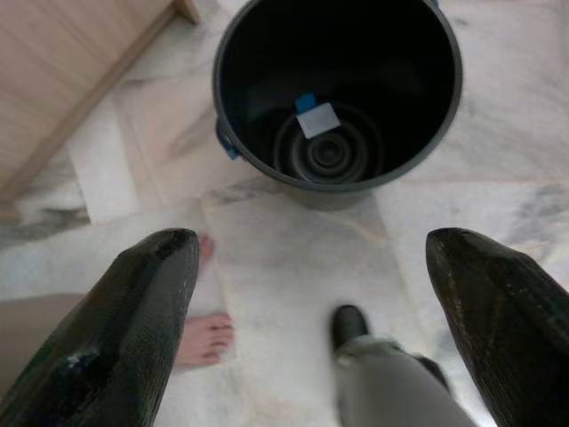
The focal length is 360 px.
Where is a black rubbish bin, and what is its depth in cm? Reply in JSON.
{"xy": [370, 117], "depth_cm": 65.1}
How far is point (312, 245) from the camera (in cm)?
67.2
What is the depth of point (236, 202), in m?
0.700
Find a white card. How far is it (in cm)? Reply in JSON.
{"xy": [318, 120], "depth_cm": 69.3}
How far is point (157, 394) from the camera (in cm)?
7.6
